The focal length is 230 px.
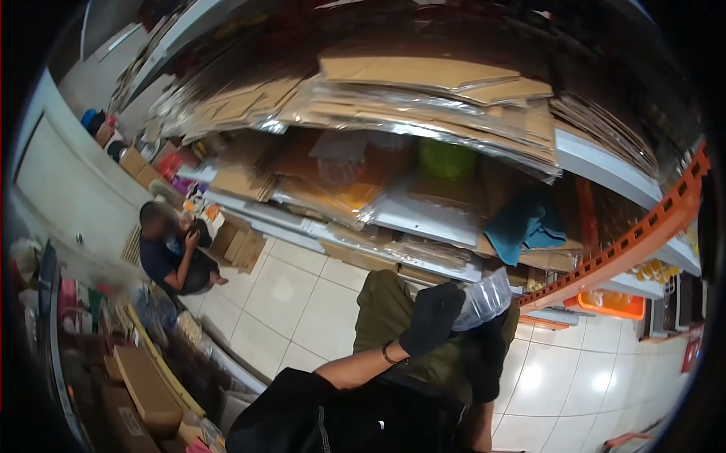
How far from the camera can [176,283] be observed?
1.150 meters

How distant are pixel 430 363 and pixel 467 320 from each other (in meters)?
0.293

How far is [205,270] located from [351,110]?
1.615m

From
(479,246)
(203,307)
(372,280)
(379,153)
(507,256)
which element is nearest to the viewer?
(507,256)

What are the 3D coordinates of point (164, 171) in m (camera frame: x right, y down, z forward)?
(-2.468, -0.721, 2.022)

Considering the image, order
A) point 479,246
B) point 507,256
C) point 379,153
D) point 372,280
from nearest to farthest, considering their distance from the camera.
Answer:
point 507,256 < point 479,246 < point 379,153 < point 372,280

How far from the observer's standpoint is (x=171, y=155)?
1992 millimetres

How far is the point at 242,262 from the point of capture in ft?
4.127

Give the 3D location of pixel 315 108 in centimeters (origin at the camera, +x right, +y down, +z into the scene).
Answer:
(-6.2, -15.5, 26.4)

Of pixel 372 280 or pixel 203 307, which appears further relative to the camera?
pixel 203 307

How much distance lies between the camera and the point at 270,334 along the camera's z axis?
3.796ft

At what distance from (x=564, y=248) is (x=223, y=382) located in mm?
1480

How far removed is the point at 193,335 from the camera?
37.87 inches

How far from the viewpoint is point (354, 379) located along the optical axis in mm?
350

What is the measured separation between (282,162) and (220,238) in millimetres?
1076

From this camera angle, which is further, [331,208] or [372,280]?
[372,280]

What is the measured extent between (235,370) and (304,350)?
1.363ft

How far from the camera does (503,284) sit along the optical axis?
29.1cm

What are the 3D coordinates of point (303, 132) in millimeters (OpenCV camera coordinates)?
(-191, -310, 686)

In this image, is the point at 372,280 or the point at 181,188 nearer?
the point at 372,280

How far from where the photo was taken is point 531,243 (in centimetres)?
41.4

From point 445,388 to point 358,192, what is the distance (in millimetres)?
530

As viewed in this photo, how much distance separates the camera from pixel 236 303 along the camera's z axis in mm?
1308
